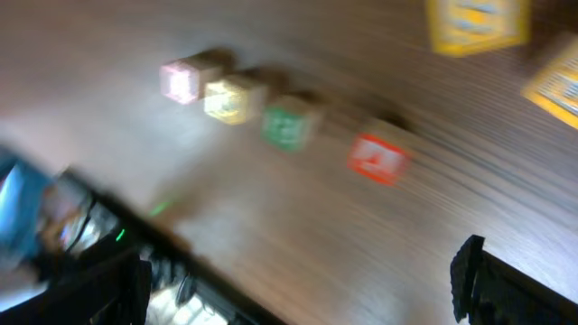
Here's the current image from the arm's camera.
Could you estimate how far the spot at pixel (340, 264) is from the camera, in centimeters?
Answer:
30.3 cm
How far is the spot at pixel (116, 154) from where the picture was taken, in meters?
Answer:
0.441 m
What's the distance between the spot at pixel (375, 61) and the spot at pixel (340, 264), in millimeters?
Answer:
203 mm
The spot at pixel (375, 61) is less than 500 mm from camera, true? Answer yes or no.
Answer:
yes
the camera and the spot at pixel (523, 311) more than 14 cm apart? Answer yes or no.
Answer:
no
